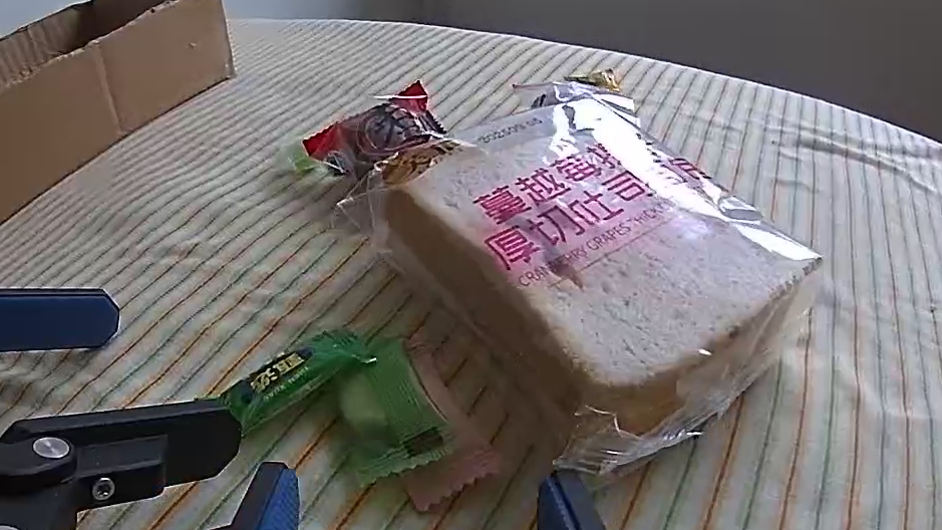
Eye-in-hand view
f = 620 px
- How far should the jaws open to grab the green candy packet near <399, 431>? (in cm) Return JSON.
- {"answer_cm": 2.0}
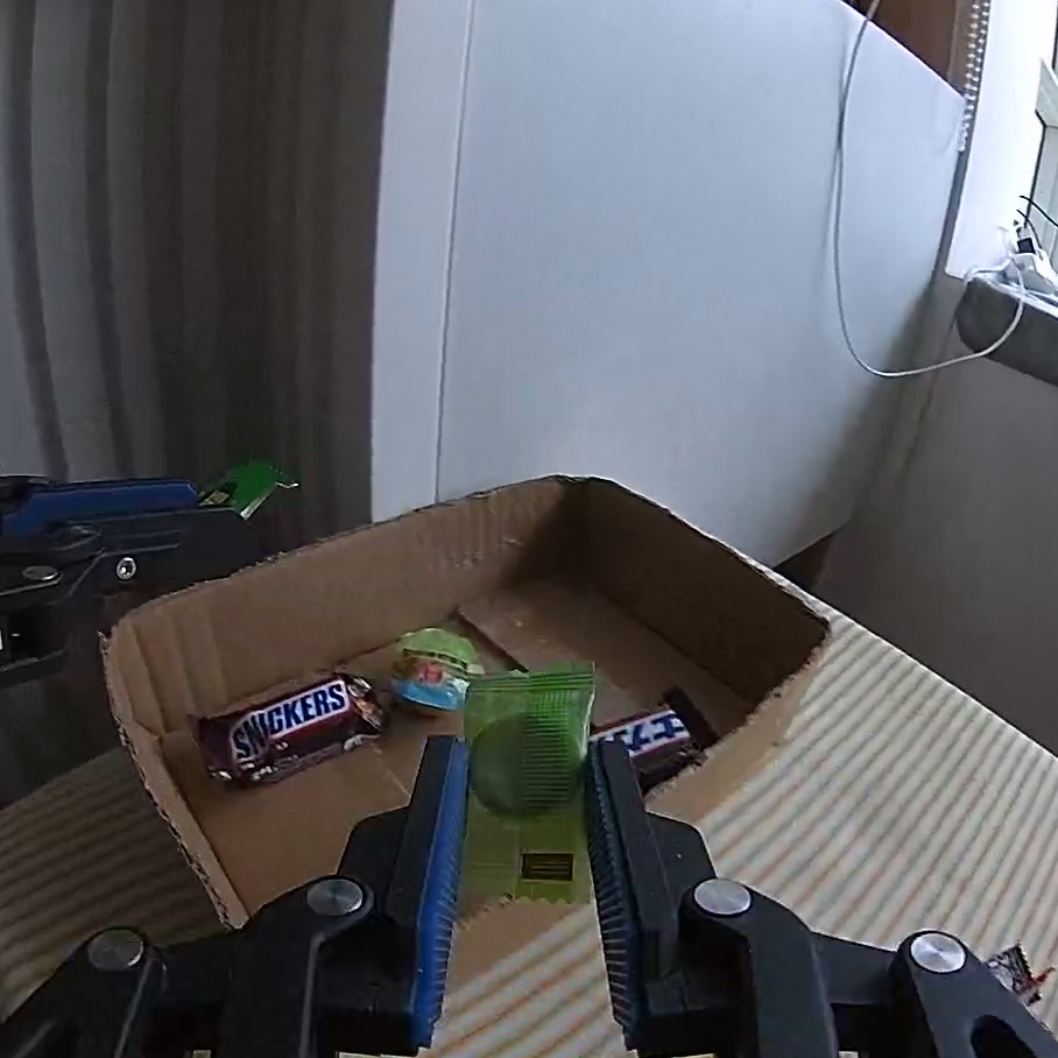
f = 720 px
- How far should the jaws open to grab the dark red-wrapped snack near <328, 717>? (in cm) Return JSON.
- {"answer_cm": 2.9}
